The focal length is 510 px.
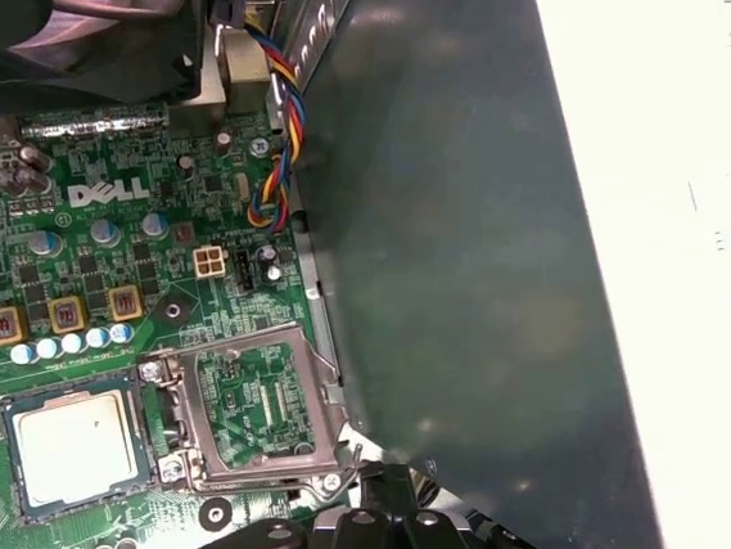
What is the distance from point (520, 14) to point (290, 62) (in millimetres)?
128

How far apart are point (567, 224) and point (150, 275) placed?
15.2 centimetres

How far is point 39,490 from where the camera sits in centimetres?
16.0

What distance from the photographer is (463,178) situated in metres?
0.097

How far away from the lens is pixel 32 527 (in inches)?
6.42

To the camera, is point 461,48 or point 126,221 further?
point 126,221

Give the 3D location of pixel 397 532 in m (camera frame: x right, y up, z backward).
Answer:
(0.006, -0.052, -0.103)

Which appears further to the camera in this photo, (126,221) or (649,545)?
(126,221)

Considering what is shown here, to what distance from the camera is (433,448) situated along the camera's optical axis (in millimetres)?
135

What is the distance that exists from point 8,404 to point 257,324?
8.5cm

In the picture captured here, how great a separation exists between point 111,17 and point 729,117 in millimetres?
125

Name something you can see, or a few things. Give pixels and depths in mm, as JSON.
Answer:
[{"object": "cpu", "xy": [75, 440], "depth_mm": 164}, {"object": "green board", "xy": [113, 280], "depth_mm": 178}, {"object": "grey inner wall", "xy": [459, 215], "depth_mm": 101}]

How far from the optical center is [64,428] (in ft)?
0.536

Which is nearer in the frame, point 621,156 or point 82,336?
point 621,156

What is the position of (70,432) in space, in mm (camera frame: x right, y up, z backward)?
(-97, -52, -164)

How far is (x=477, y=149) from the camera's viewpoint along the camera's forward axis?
0.091 metres

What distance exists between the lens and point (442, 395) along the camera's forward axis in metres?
0.124

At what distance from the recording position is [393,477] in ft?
0.439
